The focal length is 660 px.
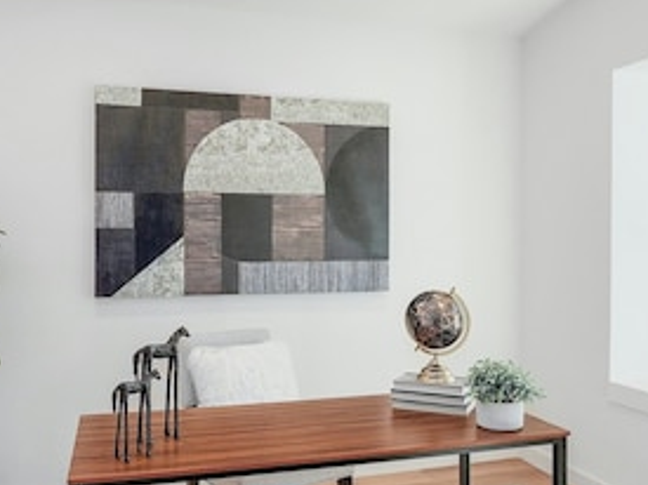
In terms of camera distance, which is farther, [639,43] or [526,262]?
[526,262]

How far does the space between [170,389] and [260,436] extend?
0.96ft

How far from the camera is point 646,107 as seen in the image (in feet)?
10.6

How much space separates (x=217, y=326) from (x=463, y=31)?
2082 mm

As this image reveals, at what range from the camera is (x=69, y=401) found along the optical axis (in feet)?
9.77

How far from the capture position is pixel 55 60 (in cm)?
302

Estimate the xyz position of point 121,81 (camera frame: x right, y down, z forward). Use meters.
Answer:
(-0.96, -0.75, 3.12)

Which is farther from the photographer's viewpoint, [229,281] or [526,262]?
[526,262]

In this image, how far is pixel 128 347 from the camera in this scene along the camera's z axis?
307 centimetres

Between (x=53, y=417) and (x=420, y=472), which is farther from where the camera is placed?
(x=420, y=472)

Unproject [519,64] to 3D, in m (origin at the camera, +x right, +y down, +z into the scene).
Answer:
(1.10, -0.99, 3.85)

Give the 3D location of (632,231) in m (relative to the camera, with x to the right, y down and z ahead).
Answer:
(1.47, -0.04, 3.20)

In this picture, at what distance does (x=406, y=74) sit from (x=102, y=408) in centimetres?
232

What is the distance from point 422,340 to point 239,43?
190cm

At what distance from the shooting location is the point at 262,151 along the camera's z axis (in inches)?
129

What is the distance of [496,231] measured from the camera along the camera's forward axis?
12.4 ft

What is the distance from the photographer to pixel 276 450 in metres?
1.71

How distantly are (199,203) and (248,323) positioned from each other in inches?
25.5

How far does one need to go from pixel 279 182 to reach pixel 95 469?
6.50 ft

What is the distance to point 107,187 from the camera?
3.03m

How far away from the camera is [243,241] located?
10.6 ft
